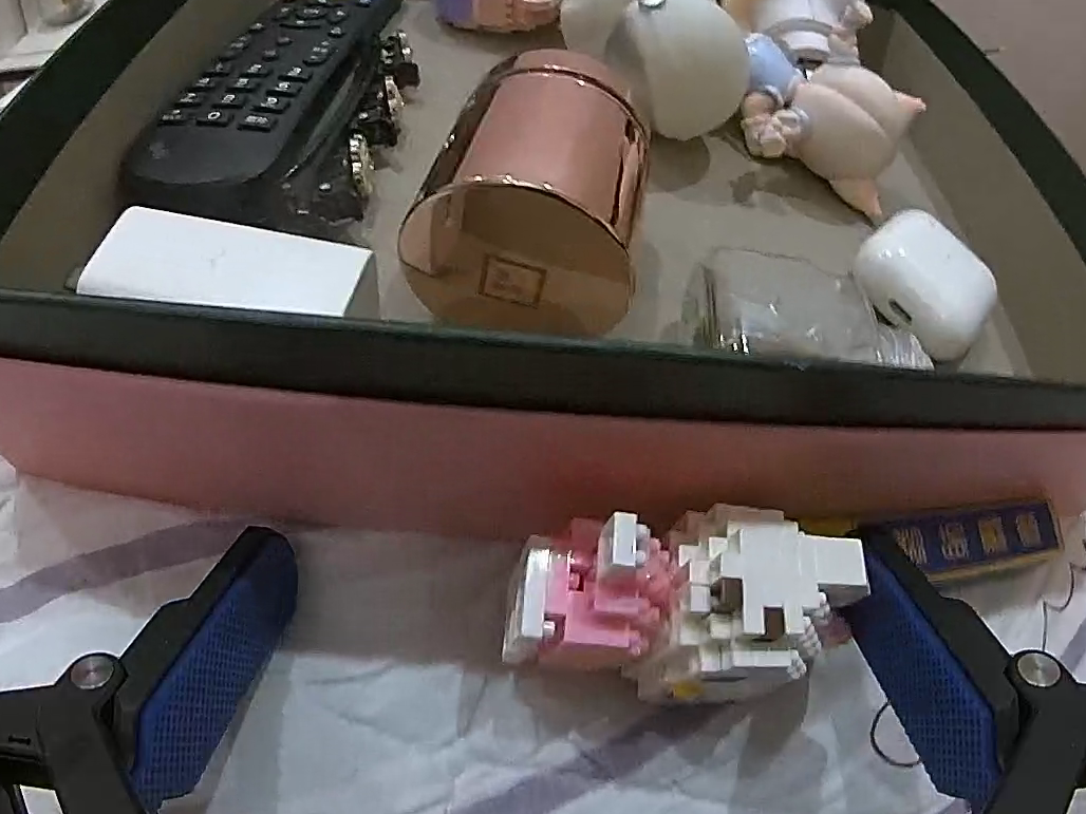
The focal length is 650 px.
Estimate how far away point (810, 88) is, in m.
0.183
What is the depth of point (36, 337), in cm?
6.9
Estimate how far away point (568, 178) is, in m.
0.111
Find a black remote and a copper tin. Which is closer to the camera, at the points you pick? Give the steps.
Black remote: at (272, 138), depth ≈ 14.3 cm
Copper tin: at (524, 214), depth ≈ 11.0 cm
Depths: 11.0 < 14.3
Closer to the camera: copper tin
